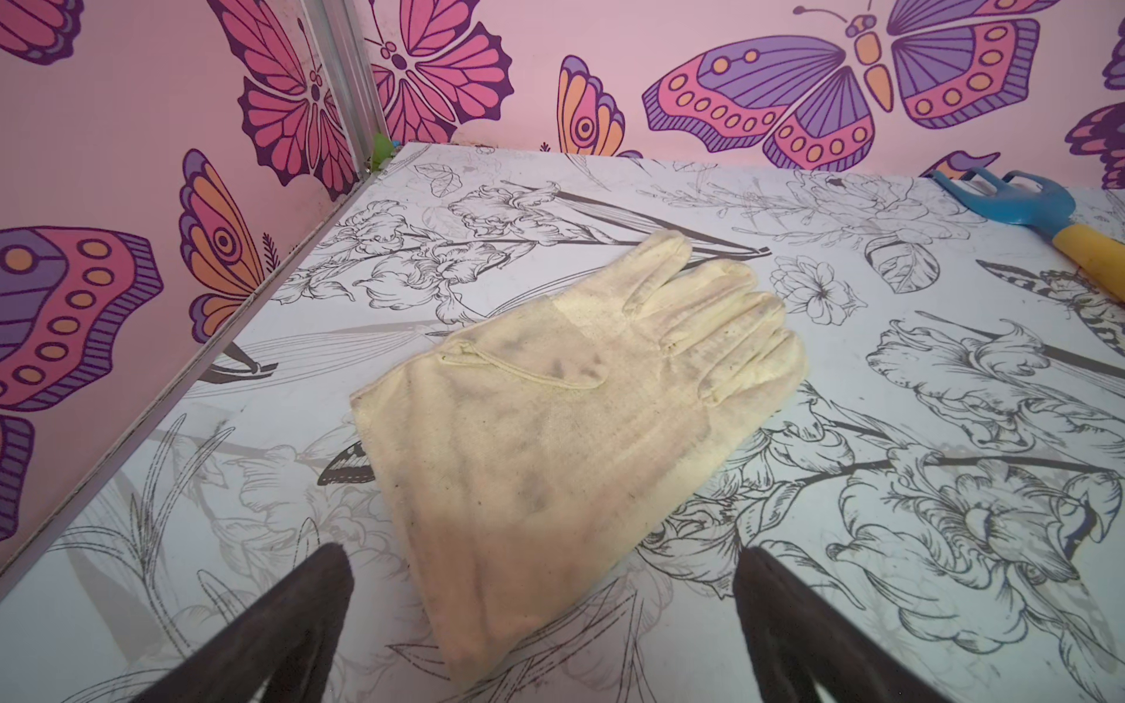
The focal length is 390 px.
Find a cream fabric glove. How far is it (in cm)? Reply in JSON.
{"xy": [541, 435], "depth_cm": 18.8}
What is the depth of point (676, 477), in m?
0.172
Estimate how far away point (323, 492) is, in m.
0.177
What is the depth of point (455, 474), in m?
0.174
